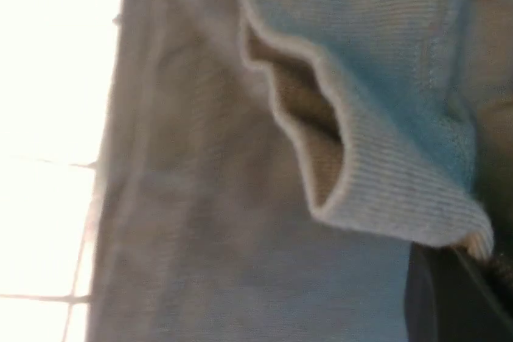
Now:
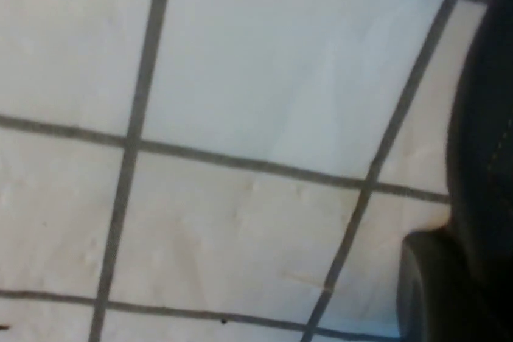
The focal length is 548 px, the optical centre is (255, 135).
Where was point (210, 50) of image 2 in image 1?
out of view
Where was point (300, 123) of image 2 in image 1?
out of view
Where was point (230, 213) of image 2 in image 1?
out of view
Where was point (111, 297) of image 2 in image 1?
out of view
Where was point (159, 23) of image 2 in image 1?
out of view
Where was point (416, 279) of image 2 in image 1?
on the gripper
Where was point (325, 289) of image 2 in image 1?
out of view
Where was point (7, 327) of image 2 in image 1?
out of view
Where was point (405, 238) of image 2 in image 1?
on the gripper
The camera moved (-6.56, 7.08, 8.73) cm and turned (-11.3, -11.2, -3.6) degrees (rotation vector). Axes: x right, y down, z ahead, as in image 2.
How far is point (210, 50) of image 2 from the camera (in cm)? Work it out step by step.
Match in image 1: out of view, so can't triangulate
Depth by eye ≈ 9.8 cm
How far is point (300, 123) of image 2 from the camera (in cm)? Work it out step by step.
Match in image 1: out of view, so can't triangulate
Depth by eye ≈ 10.7 cm
